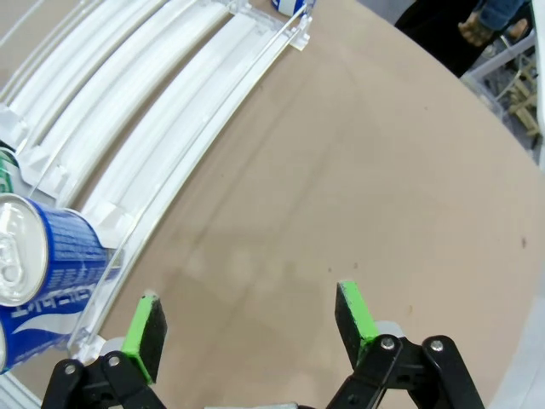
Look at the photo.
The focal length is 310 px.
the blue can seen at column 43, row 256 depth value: 4.3 in
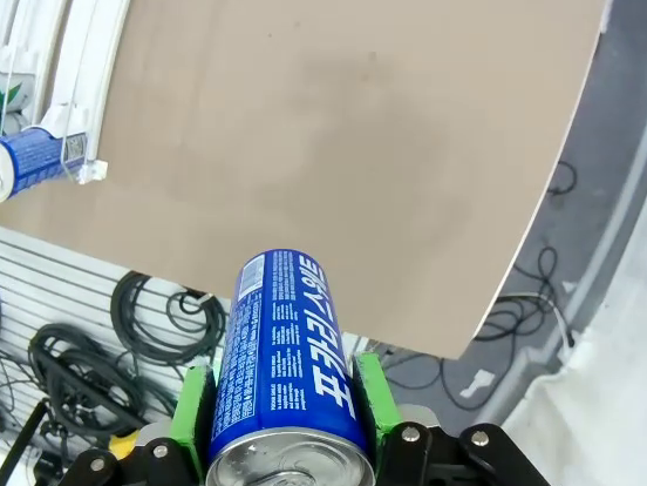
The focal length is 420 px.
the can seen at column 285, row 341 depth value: 5.4 in
